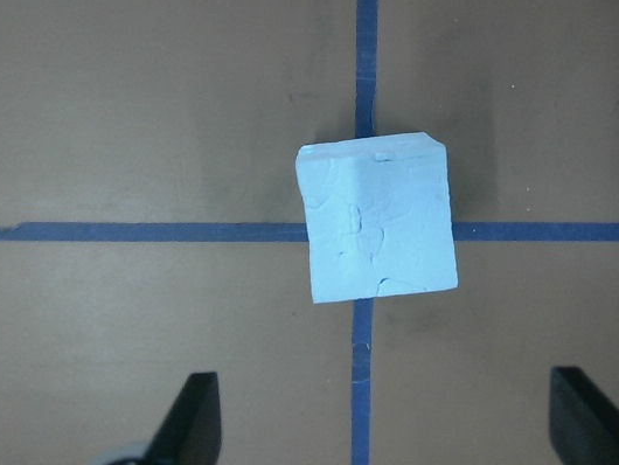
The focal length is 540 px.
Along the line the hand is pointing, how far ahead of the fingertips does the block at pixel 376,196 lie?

Looks like 0.057 m.

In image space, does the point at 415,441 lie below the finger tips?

Yes.

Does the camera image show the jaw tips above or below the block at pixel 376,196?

In the camera image, the jaw tips are below the block at pixel 376,196.

